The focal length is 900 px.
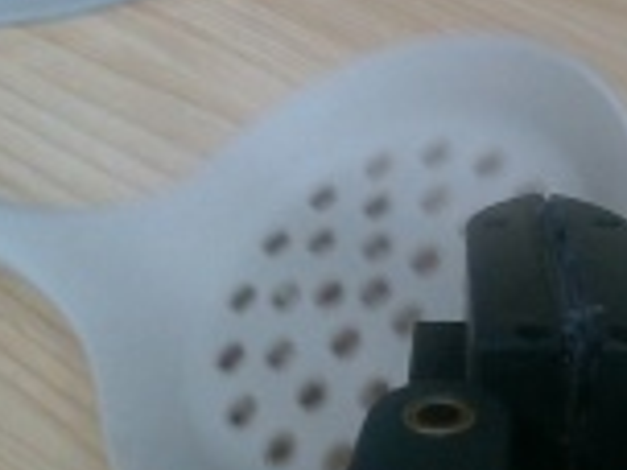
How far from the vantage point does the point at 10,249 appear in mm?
191

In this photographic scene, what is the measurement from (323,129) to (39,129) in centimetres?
6.8

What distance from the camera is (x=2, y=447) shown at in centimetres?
17.4

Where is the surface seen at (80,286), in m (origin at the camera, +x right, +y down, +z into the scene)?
(-0.044, 0.010, 0.183)

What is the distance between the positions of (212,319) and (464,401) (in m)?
0.108

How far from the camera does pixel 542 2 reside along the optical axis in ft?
0.746

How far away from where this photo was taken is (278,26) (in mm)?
226

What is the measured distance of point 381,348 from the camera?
0.550ft

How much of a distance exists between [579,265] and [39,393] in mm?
121

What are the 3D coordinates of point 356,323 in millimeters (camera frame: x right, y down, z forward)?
(9, 17, 171)

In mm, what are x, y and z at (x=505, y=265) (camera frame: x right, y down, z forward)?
(20, 3, 93)

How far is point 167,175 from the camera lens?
8.03 inches

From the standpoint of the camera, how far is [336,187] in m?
0.183

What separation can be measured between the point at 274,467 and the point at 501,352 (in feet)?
0.300

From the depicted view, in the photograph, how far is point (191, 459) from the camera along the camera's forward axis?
6.47 inches

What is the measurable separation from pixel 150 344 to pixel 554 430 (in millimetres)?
110

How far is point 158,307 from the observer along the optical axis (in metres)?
0.180
